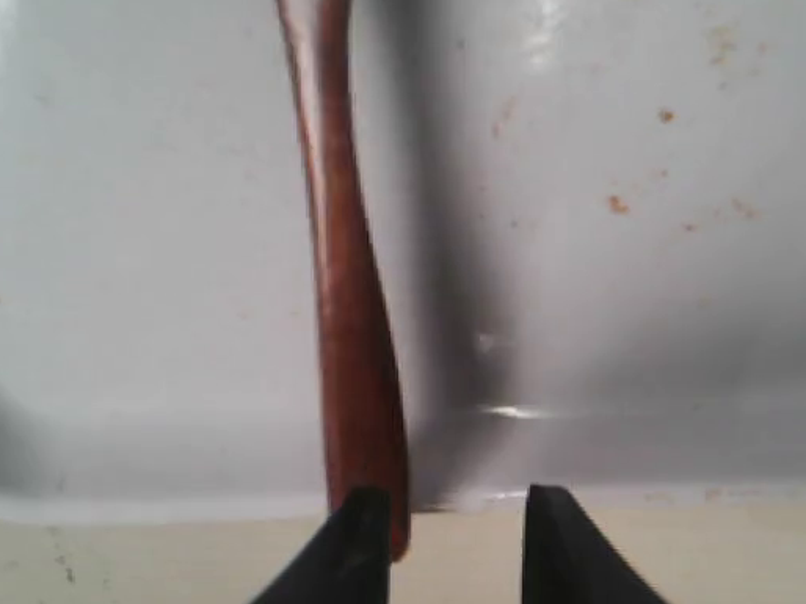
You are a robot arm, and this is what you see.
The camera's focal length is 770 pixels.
**Question:** From the gripper's perspective, how far above or below its aim is the spoon at 348,336? Use millimetres. Format: JSON Count down as positive.
**Answer:** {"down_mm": -33}

**Question:** What forward distance along the approach axis separates the fingertips from the tray at 671,273? Use millimetres. Format: JSON
**Answer:** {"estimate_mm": 31}

**Question:** which way in the cam pic up or down so the jaws face the tray at 671,273
Format: JSON
**Answer:** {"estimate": "up"}

**Question:** Give the horizontal offset in the image from the fingertips to the tray at 671,273. Use millimetres. Format: JSON Use signs: + is right.
**Answer:** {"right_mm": 38}

**Question:** Based on this wrist cam shot, is the spoon at 348,336 left of where the TCP is now? Format: JSON
**Answer:** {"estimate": true}

**Question:** Range to the spoon at 348,336? Use millimetres. Format: JSON
**Answer:** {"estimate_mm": 112}

